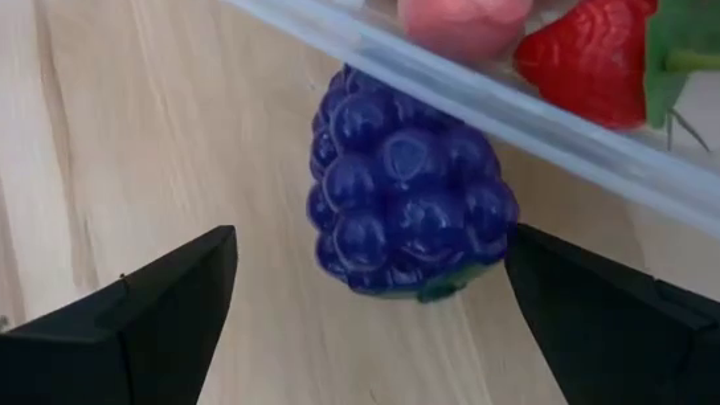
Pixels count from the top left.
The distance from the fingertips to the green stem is 7.5 centimeters.
